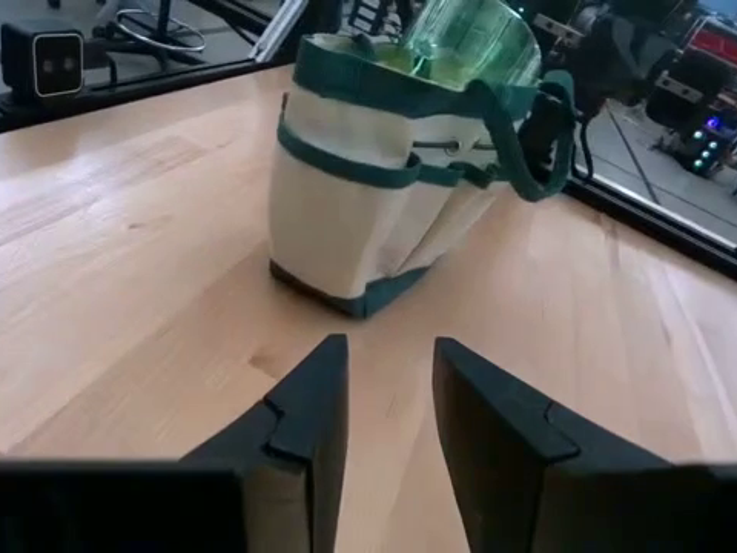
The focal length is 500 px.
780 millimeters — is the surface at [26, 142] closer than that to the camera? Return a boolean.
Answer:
True
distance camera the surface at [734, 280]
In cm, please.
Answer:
66.2 centimeters.
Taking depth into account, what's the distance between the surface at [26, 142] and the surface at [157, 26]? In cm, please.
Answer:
274.7 centimeters.
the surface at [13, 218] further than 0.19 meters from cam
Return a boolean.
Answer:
True
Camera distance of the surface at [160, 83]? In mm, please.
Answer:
461 millimeters.
